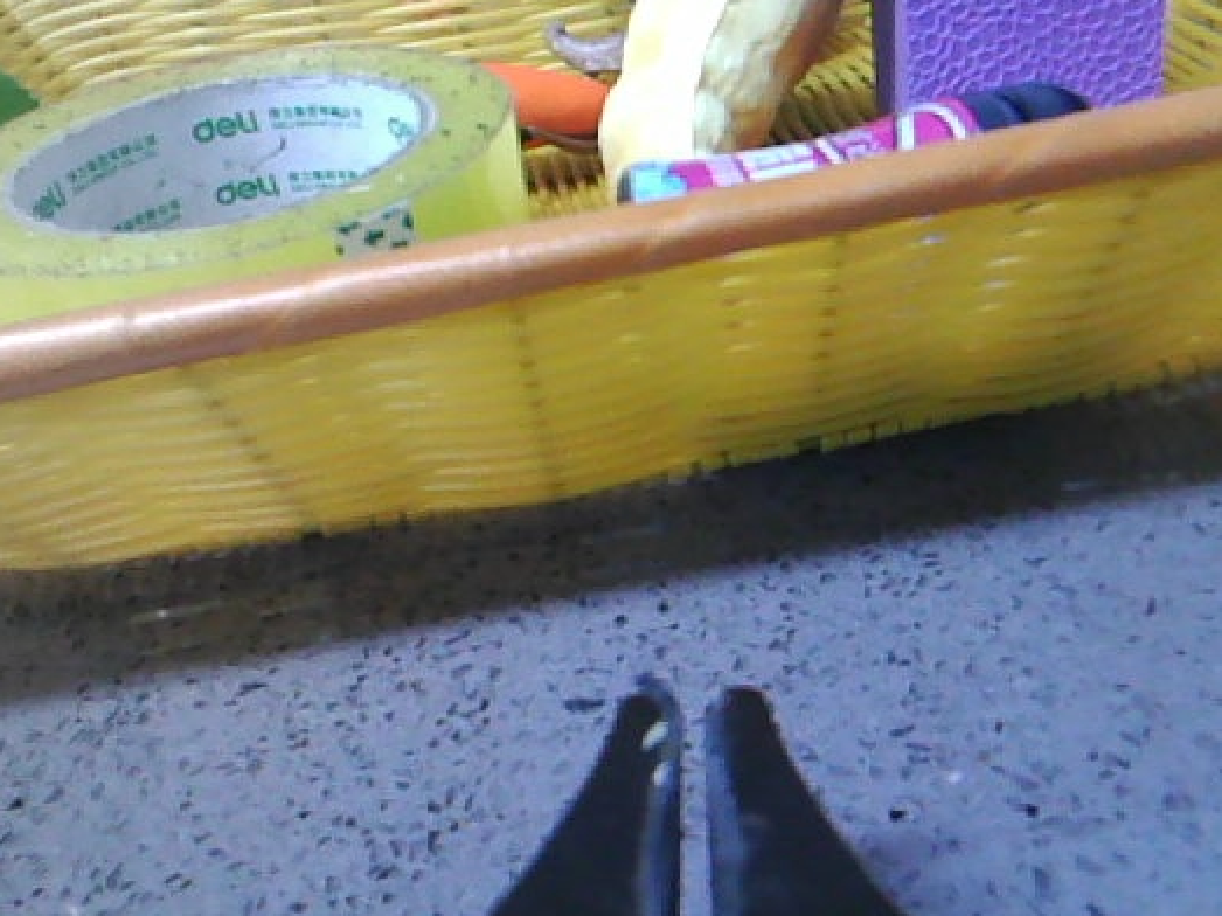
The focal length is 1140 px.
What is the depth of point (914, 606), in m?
0.185
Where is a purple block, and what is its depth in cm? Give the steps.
Position in the image: (1019, 5)
Edges: (893, 17), (1167, 17)
Size in the image = 1167 - 893 = 274 px
True size ≈ 6.4 cm
Distance = focal length * true size / size in the image = 1140 * 6.4 / 274 = 26.6 cm
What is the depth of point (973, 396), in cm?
19.9
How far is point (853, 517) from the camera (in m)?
0.203
